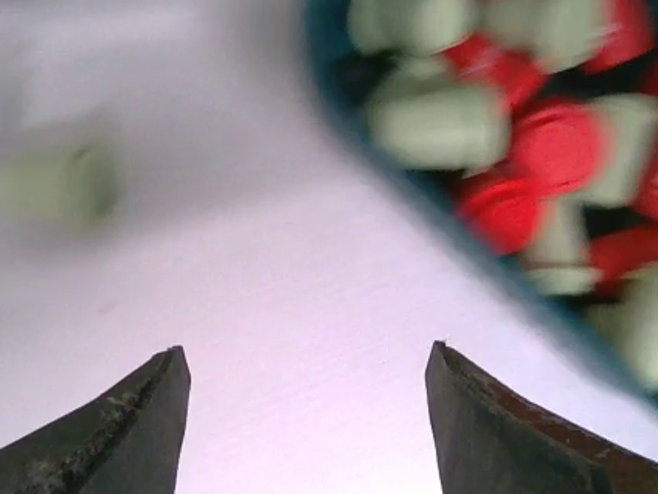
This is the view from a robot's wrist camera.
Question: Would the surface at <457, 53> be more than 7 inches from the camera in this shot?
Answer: Yes.

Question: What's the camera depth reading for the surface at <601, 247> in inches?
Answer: 10.2 inches.

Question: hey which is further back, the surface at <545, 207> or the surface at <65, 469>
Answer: The surface at <545, 207>.

